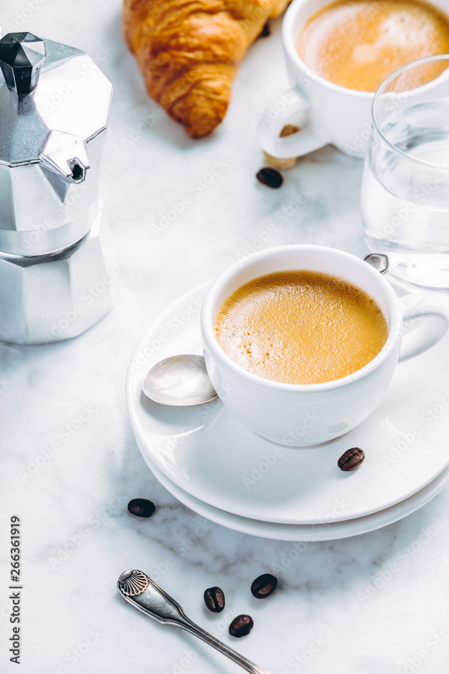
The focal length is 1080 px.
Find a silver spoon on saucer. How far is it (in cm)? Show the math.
Position in the image: (192, 370)
Endpoints: (150, 398), (386, 259)
Size in the image = √((386 - 150)² + (398 - 259)²) = 274 px
Physical size ≈ 10.6 cm
Depth = focal length · physical size / size in the image = 1080 · 10.6 / 274 = 41.8 cm
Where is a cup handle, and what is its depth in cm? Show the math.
Position in the image: (279, 120)
Endpoints: (285, 92), (290, 158)
Size in the image = √((290 - 285)² + (158 - 92)²) = 66 px
Physical size ≈ 3.0 cm
Depth = focal length · physical size / size in the image = 1080 · 3.0 / 66 = 49.1 cm
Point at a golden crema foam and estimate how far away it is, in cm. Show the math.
Position in the image: (301, 327)
Endpoints: (215, 324), (387, 329)
Size in the image = √((387 - 215)² + (329 - 324)²) = 172 px
Physical size ≈ 6.5 cm
Depth = focal length · physical size / size in the image = 1080 · 6.5 / 172 = 40.8 cm
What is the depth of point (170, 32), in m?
0.52
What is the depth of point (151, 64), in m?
0.53
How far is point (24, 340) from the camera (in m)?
0.47
